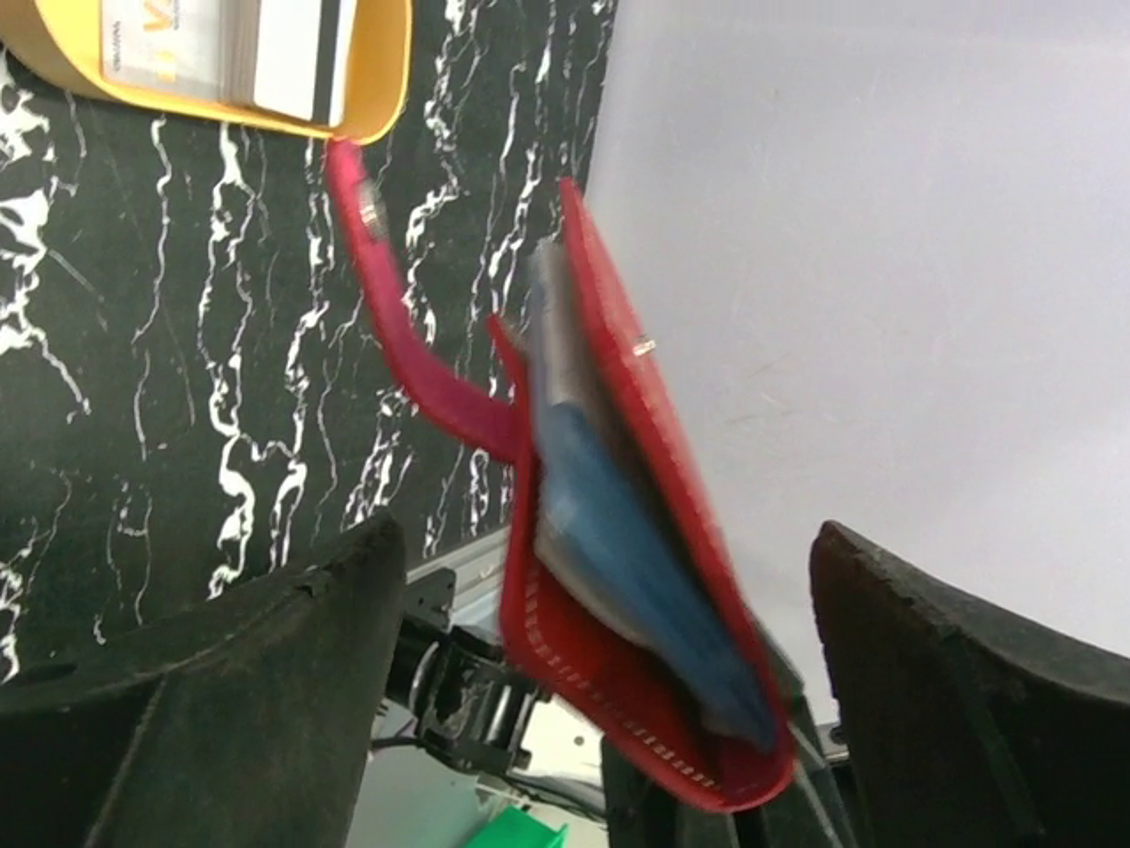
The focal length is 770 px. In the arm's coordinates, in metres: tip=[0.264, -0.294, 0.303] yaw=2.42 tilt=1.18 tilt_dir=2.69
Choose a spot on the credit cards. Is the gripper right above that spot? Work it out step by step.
Credit cards: at (235, 45)
Spot straight below the gripper: left of the picture
Gap right in the picture ≈ 0.179 m
Gap up in the picture ≈ 0.043 m
Picture right, in the arm's axes = (cos(yaw), sin(yaw)) = (cos(2.42), sin(2.42)) = (-0.751, 0.661)
Picture up, in the arm's axes = (-sin(yaw), cos(yaw)) = (-0.661, -0.751)
Move = gap right × picture right + gap up × picture up = 0.179 × (-0.751, 0.661) + 0.043 × (-0.661, -0.751) = (-0.163, 0.086) m
Target = tip + move = (0.264, -0.294) + (-0.163, 0.086) = (0.101, -0.208) m
Length of the move = √((-0.163)² + 0.086²) = 0.184 m
Lined up (within 0.02 m)? 0.184 ≥ 0.02, so no
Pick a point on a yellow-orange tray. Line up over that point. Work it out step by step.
Yellow-orange tray: at (382, 89)
Spot straight below the gripper: left of the picture
Gap right in the picture ≈ 0.248 m
Gap up in the picture ≈ 0.013 m
Picture right, in the arm's axes = (cos(yaw), sin(yaw)) = (cos(2.42), sin(2.42)) = (-0.751, 0.661)
Picture up, in the arm's axes = (-sin(yaw), cos(yaw)) = (-0.661, -0.751)
Move = gap right × picture right + gap up × picture up = 0.248 × (-0.751, 0.661) + 0.013 × (-0.661, -0.751) = (-0.195, 0.154) m
Target = tip + move = (0.264, -0.294) + (-0.195, 0.154) = (0.069, -0.140) m
Length of the move = √((-0.195)² + 0.154²) = 0.248 m
Lined up already (within 0.02 m)? 0.248 ≥ 0.02, so no
